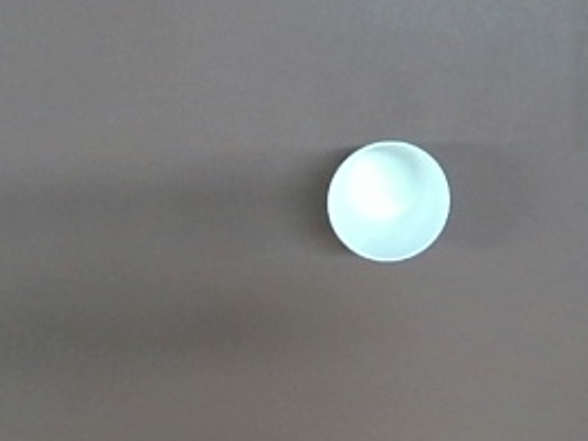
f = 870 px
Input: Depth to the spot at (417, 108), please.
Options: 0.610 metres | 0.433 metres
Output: 0.610 metres
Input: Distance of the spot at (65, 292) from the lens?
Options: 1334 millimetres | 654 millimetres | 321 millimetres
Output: 654 millimetres
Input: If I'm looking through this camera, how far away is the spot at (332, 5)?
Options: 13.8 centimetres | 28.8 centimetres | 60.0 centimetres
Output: 60.0 centimetres
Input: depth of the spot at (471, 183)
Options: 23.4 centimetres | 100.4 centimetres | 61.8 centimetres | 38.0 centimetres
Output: 61.8 centimetres
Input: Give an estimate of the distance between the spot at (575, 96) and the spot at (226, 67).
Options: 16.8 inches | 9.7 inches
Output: 9.7 inches
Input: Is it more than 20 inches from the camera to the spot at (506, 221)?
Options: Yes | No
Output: Yes
